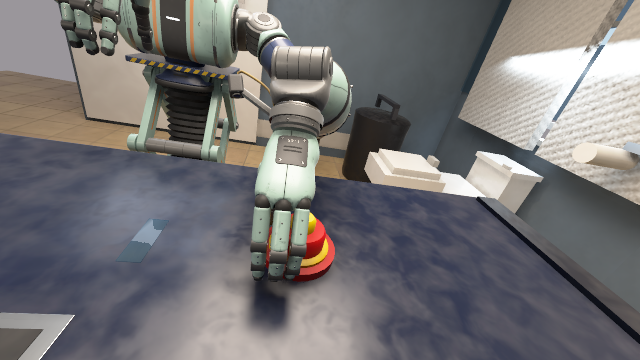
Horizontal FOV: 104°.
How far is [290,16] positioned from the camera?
7.827 feet

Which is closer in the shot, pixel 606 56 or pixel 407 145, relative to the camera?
pixel 606 56

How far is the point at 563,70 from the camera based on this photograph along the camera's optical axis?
166.7 centimetres

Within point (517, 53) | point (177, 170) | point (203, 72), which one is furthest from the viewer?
point (517, 53)

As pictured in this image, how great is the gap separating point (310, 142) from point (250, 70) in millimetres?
2578

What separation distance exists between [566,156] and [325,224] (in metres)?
1.942

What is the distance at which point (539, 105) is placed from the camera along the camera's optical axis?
1794mm

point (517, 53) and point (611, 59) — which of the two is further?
point (517, 53)

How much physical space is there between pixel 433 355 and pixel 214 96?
0.859 metres

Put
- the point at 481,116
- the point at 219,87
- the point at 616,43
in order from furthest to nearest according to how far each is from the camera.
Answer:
the point at 481,116 > the point at 616,43 > the point at 219,87

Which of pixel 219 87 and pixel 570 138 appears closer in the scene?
pixel 219 87

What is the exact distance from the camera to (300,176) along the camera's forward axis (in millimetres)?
264

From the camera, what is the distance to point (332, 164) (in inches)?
115.29

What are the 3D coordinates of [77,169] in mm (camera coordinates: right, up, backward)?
(-390, 17, -408)

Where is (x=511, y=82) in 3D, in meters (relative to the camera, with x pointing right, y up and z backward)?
(1.543, 0.786, -2.042)

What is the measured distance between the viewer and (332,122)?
401 mm

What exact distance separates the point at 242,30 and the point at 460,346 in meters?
0.846

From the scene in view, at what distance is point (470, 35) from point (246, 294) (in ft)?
10.729

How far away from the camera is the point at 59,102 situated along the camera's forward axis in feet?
9.572

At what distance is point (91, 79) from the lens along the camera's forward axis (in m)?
2.452

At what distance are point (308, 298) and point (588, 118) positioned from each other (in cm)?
206.5

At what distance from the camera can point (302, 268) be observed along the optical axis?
30.7cm

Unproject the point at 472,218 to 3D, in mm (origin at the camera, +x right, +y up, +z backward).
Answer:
(318, -80, -529)
